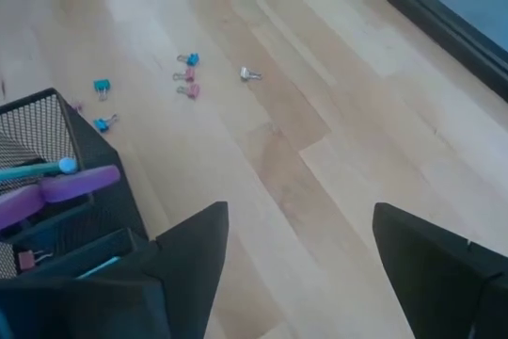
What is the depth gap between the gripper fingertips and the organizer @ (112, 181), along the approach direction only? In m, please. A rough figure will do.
0.05
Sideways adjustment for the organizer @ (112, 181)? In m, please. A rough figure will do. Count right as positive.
-0.10
